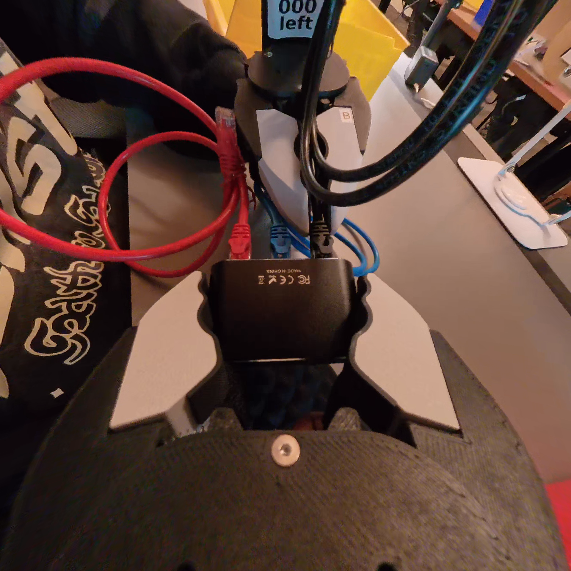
### How much further away from here is the spot at pixel (x=174, y=189) than the spot at pixel (x=294, y=281) (inches)?
5.4

### Please tell me the depth of the spot at pixel (x=567, y=398) as seen from the camera. Answer in inches.
11.1

### Estimate how far from the lens the spot at pixel (x=98, y=397) is. Answer in inches.
2.5

### please estimate depth for the spot at pixel (x=414, y=21)
Answer in inches.
77.3

### does the spot at pixel (x=526, y=100) sit closer to the lens than the spot at pixel (x=305, y=130) does
(Y/N)
N

